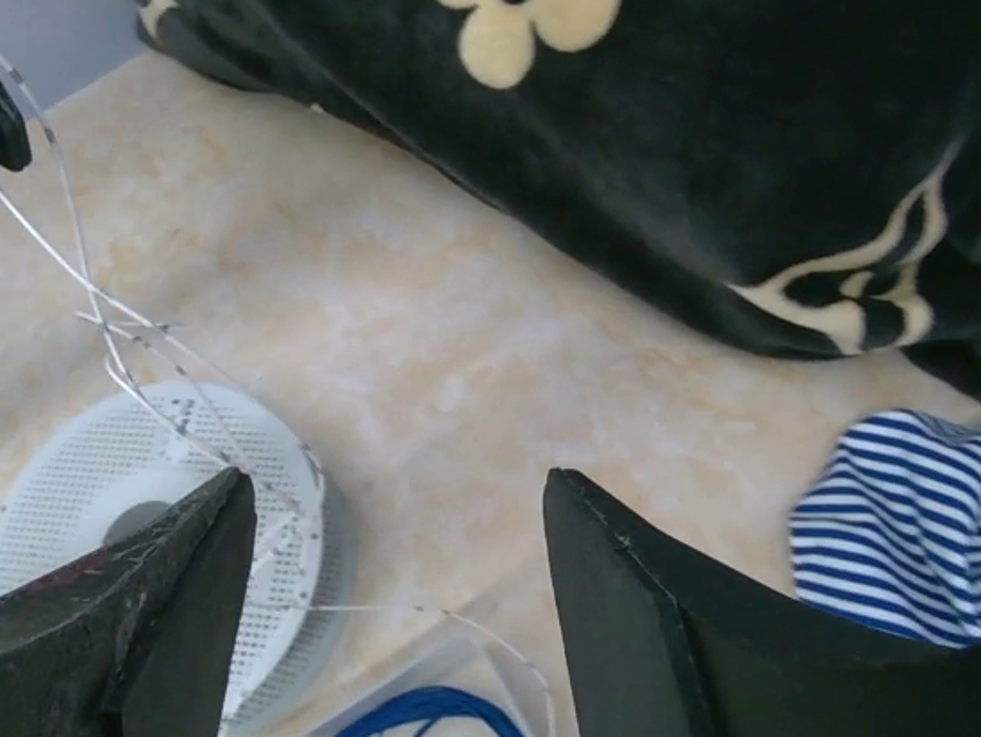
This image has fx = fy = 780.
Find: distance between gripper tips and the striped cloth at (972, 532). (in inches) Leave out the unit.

13

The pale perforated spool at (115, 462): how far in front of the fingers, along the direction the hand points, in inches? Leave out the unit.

7

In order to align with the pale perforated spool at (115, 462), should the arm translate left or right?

left

